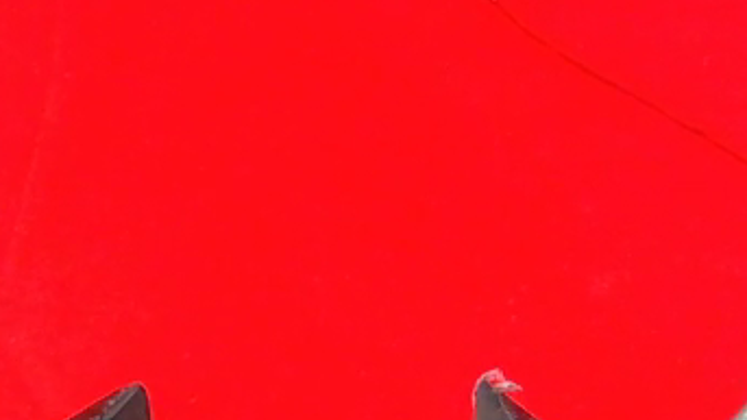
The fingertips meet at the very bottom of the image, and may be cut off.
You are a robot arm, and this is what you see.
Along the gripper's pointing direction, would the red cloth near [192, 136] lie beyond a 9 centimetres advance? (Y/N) Y
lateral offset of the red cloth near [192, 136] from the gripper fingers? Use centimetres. 4.4 centimetres to the left
